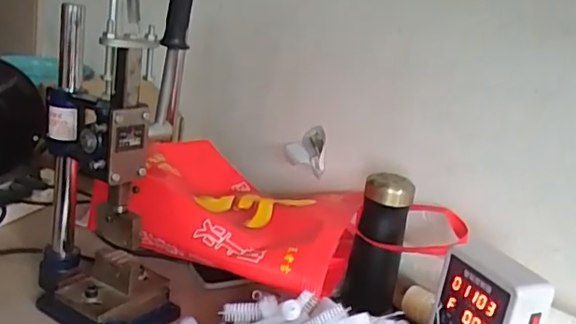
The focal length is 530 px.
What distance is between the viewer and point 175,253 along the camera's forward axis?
75.5cm

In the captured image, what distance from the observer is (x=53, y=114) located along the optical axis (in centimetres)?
67.1

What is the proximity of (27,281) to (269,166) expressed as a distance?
0.556 meters

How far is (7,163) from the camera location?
1062 mm

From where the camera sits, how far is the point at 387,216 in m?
0.740

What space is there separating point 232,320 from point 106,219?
195mm

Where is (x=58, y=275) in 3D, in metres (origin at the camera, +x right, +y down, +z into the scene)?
(-0.308, 0.153, 0.727)

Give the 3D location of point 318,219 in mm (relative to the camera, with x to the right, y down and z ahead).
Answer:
(44, 82, 755)

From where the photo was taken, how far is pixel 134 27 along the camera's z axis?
1.976 ft

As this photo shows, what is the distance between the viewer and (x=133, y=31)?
602mm

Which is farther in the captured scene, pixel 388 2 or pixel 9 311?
pixel 388 2

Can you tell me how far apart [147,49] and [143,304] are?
317mm

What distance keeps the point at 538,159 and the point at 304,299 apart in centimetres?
40.1

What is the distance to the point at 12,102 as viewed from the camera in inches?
39.78

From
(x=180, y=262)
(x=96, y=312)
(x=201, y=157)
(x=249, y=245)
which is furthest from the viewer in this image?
(x=201, y=157)

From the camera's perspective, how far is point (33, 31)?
2.093 m

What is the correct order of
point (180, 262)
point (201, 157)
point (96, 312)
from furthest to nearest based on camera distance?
point (201, 157) > point (180, 262) > point (96, 312)

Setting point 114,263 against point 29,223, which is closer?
point 114,263

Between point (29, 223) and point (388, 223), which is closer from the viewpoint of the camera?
point (388, 223)

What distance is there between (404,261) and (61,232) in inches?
19.63

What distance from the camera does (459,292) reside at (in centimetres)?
60.7

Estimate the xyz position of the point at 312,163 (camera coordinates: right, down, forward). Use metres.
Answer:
(0.048, 0.003, 1.039)

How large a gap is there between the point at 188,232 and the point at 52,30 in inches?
61.38
